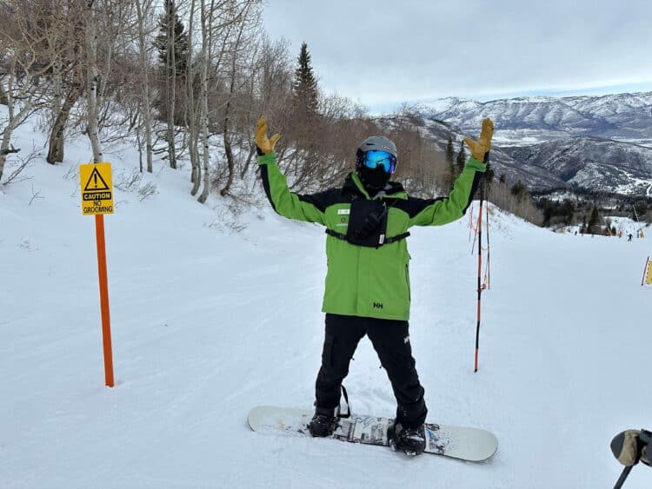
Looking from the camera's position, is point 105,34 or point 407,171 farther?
point 407,171

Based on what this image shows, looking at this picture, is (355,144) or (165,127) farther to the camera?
(355,144)

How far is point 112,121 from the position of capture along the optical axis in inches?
726

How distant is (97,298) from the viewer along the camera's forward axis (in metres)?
6.20

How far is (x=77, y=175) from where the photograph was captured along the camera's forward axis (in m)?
11.2

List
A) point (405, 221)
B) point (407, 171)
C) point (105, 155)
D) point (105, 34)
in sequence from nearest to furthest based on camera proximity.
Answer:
point (405, 221) → point (105, 34) → point (105, 155) → point (407, 171)

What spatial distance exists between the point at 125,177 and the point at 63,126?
3.21 meters

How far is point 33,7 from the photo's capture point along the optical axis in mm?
7668

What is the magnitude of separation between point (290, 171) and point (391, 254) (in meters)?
24.9

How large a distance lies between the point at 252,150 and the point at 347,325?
19973mm

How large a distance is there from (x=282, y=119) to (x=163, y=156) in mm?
6504

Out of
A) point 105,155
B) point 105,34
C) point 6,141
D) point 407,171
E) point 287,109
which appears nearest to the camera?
point 6,141

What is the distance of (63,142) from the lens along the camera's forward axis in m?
11.1

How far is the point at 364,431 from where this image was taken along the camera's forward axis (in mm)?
3221

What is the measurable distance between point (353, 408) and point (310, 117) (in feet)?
83.4

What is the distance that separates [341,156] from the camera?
29875 mm

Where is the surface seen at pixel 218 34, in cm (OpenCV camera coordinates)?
(-419, -822, 1599)

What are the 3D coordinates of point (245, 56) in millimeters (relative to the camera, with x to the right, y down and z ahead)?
(-3684, -8642, 18750)

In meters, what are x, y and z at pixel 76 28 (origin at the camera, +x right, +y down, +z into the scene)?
(-5.18, -4.49, 8.48)

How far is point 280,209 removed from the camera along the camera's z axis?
2.98m

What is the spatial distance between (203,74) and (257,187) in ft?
29.0

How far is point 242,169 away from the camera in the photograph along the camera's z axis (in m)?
23.0
